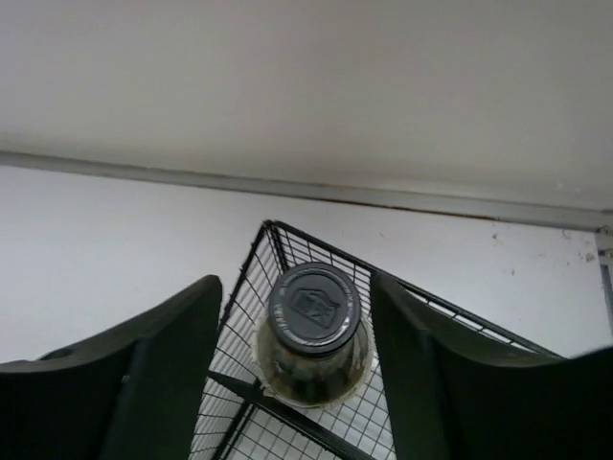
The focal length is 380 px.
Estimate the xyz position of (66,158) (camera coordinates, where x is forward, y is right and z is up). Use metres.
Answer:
(0.529, -0.342, 0.105)

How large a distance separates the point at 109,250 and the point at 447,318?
45.7cm

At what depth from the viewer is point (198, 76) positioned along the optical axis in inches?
14.02

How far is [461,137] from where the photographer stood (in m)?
0.38

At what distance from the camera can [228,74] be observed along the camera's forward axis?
0.35 m

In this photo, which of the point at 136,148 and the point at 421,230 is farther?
the point at 136,148

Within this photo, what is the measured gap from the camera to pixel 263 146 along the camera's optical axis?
0.44 metres

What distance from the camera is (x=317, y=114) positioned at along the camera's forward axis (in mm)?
378

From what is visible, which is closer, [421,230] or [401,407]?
[401,407]

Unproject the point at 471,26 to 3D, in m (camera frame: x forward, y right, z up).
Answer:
(0.272, 0.118, 0.150)

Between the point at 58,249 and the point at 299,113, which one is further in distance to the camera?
the point at 58,249

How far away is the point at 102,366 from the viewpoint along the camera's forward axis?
0.07m

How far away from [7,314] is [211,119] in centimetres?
32.6

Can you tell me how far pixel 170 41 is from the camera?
0.32 m

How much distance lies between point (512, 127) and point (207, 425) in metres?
0.41

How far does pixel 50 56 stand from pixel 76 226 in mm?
204

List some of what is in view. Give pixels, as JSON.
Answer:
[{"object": "tall clear black-capped bottle", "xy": [315, 307]}]

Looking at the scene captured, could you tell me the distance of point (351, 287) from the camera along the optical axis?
0.13 m
